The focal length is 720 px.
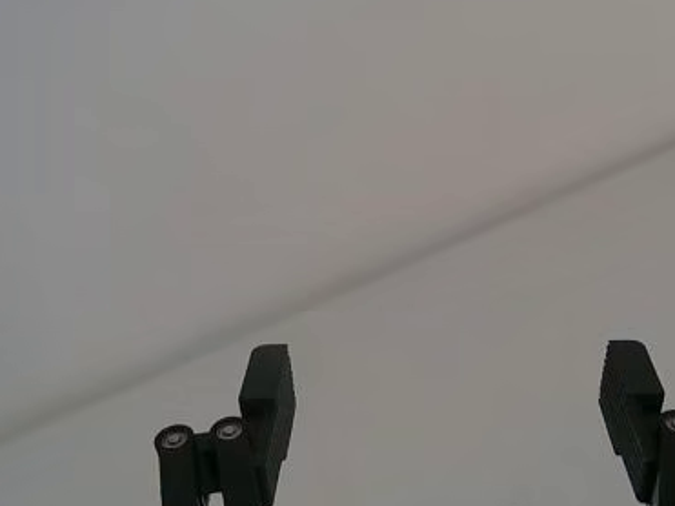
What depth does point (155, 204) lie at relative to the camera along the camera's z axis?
13.22 inches

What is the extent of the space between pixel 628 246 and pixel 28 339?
294mm

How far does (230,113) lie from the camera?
33.0 centimetres

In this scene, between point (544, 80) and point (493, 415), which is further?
point (544, 80)

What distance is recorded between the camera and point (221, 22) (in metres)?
0.312

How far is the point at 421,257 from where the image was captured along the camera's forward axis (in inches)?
15.25

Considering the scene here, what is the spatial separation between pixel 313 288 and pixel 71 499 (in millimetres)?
153

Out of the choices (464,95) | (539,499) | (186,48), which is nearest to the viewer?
(539,499)

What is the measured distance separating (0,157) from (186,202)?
2.99 inches

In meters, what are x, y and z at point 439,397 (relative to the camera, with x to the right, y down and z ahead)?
(0.043, 0.061, 0.295)

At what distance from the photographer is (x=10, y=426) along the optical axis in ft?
1.172

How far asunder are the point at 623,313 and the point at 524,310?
0.045 meters

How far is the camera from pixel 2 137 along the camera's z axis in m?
0.302

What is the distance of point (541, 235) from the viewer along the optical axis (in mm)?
382

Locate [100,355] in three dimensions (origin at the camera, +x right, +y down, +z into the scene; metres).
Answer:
(-0.113, 0.050, 0.358)

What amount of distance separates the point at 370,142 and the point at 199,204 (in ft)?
0.291

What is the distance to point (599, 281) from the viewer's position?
33.8 centimetres

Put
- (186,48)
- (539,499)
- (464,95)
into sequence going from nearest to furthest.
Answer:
(539,499), (186,48), (464,95)

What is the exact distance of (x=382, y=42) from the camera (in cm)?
34.1

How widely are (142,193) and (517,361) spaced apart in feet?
0.594

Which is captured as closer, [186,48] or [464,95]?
[186,48]

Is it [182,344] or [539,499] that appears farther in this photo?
[182,344]

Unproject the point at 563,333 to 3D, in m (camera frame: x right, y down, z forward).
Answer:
(0.101, 0.036, 0.312)
